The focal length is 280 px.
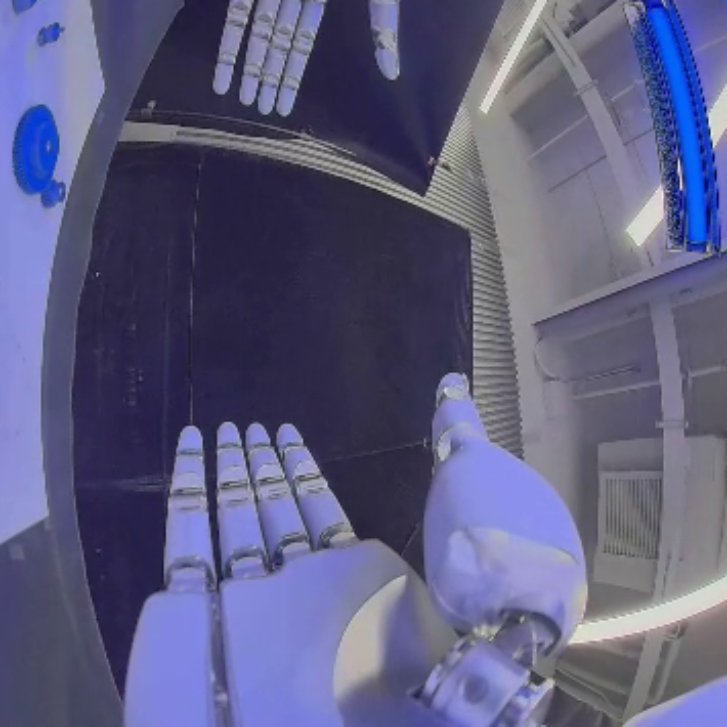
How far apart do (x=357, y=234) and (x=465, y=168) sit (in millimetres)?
1038

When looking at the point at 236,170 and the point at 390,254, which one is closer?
the point at 236,170

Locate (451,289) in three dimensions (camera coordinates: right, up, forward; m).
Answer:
(0.386, 0.262, 1.172)

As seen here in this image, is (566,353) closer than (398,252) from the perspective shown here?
No

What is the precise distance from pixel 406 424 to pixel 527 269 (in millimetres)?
1411

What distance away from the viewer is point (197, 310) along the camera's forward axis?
2.192ft

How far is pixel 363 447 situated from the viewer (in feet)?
2.953

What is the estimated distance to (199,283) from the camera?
2.203 ft

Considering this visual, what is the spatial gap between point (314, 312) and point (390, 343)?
0.290 m

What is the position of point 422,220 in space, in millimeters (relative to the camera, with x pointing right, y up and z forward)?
(250, 488, 1106)

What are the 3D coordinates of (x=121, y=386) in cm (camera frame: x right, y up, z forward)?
(-62.6, -3.8, 55.5)

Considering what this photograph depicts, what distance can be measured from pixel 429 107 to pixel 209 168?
796mm

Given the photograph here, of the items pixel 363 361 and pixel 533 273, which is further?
pixel 533 273

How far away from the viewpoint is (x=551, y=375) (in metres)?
1.624

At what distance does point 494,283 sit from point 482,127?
1.119m

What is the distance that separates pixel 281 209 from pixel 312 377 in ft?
1.410

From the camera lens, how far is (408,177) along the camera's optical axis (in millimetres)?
1067

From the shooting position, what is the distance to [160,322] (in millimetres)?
618

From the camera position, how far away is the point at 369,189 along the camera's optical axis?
3.171 feet

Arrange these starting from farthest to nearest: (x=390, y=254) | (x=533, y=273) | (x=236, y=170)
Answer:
(x=533, y=273), (x=390, y=254), (x=236, y=170)

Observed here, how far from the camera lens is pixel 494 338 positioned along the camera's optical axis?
54.38 inches

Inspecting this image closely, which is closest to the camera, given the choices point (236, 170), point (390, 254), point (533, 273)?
point (236, 170)

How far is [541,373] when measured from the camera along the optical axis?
1.602m
